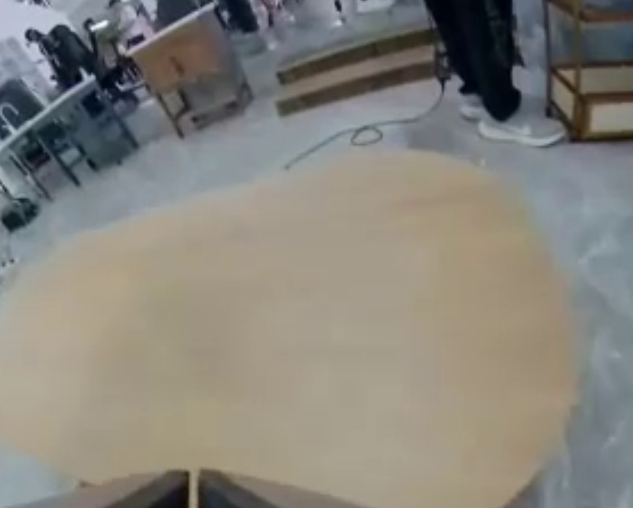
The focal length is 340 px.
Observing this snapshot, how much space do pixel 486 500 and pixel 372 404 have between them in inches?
4.10

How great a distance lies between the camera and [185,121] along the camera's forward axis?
8.405ft

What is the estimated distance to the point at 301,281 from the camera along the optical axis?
37.6cm

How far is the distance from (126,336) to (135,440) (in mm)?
157

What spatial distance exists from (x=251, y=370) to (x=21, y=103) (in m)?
4.34

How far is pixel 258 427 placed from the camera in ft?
0.85

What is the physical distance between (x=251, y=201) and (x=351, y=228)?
18.4cm

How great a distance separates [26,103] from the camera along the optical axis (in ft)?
9.25

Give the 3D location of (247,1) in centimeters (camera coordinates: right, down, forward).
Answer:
(-51.7, -256.9, 315.1)

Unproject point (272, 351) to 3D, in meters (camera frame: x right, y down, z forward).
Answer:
(-0.039, 0.091, 0.315)

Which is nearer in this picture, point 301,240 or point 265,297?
point 265,297

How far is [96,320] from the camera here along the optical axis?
41.7cm

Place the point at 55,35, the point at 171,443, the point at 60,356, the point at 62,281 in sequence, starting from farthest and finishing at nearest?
the point at 55,35 → the point at 62,281 → the point at 60,356 → the point at 171,443

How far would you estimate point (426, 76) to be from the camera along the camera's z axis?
1.92m

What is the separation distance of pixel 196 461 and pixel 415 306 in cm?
23.3

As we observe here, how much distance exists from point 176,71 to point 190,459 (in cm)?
254.2

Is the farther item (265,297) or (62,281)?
(62,281)

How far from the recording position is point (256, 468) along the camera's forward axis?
0.23 meters

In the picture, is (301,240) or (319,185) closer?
(301,240)

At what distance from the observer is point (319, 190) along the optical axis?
0.50 meters

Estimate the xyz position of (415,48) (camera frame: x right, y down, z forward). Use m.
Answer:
(0.652, -1.225, 2.074)

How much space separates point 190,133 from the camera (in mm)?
2567

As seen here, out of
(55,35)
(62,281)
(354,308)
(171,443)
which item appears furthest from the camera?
(55,35)
